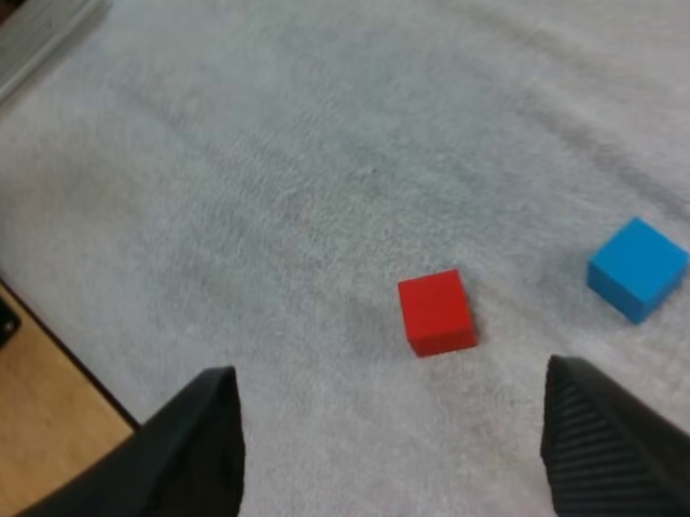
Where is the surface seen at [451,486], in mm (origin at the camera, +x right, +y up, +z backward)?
(57, -127, -383)

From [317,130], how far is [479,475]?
280 millimetres

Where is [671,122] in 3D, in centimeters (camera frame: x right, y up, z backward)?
(20.7, 9.6, -43.1)

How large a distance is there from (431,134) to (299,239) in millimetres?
124

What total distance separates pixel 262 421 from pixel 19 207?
306mm

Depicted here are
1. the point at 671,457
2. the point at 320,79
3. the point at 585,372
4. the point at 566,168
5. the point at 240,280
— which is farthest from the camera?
the point at 320,79

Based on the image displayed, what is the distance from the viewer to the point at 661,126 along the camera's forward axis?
43.2 centimetres

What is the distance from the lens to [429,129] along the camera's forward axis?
1.580ft

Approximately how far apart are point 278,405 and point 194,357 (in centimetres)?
7.5

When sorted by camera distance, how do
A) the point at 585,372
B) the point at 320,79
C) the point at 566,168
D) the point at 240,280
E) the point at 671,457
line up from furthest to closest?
1. the point at 320,79
2. the point at 240,280
3. the point at 566,168
4. the point at 585,372
5. the point at 671,457

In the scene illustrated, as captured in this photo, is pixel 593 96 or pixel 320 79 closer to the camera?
pixel 593 96

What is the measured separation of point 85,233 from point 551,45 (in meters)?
0.39

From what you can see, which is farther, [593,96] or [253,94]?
[253,94]

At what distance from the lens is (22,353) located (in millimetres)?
504

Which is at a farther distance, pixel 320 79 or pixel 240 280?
pixel 320 79

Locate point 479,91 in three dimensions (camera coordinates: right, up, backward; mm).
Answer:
(93, 130, -483)

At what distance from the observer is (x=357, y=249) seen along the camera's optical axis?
46.0 centimetres

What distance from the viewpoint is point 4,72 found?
2.068ft

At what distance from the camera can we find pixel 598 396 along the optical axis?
10.1 centimetres

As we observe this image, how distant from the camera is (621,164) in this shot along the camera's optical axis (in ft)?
1.41

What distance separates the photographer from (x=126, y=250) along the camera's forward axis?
0.52 meters

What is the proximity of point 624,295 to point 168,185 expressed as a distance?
0.35 m

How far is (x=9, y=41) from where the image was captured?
64.8 centimetres
